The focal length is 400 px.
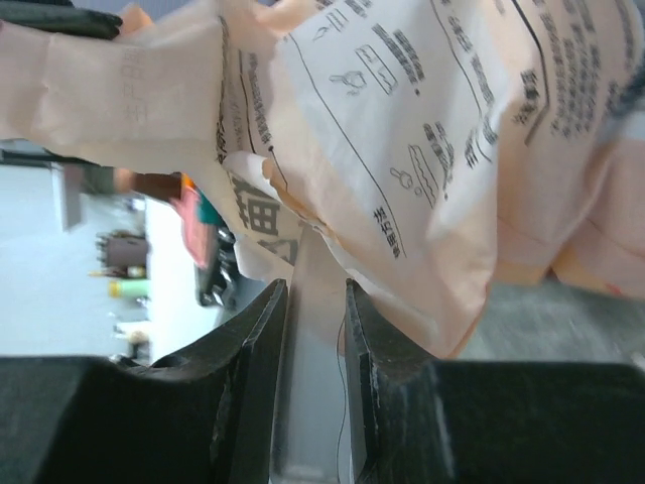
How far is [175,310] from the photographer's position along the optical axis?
57.17 inches

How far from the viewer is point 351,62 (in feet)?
0.534

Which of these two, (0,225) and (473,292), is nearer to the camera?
(473,292)

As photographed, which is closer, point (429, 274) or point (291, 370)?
point (291, 370)

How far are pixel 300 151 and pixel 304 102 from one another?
2.1 centimetres

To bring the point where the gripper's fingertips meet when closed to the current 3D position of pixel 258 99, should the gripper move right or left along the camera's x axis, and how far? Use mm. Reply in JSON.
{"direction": "left", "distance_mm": 24}

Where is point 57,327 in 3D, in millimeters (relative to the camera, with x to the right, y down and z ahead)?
(-1619, 519, 2330)

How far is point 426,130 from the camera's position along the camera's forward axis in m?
0.158

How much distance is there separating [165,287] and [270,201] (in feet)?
5.768

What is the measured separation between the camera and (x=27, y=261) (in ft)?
8.113

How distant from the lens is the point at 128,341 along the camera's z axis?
7.420ft

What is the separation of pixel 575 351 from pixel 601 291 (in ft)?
0.106

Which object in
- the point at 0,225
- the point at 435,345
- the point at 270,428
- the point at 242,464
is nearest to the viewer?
the point at 242,464

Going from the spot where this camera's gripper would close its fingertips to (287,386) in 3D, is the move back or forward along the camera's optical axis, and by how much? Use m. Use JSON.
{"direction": "back", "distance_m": 0.031}

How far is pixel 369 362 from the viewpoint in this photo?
0.243 ft

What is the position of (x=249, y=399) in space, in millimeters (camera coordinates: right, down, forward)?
(-16, 33, 80)

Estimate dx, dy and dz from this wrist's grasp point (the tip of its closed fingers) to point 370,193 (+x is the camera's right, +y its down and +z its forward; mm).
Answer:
(21, -36, 3)

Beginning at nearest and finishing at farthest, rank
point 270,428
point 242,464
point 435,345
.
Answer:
1. point 242,464
2. point 270,428
3. point 435,345

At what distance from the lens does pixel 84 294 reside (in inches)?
97.03

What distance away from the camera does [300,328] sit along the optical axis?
131 millimetres

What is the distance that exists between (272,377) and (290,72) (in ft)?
0.394

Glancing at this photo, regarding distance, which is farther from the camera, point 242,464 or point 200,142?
point 200,142

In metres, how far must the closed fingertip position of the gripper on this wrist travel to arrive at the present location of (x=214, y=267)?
0.629

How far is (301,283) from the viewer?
143 mm

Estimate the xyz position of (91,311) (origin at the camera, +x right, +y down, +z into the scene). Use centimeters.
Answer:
(-147.5, 43.9, 242.3)

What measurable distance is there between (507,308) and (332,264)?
131 mm

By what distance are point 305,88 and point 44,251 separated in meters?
3.012
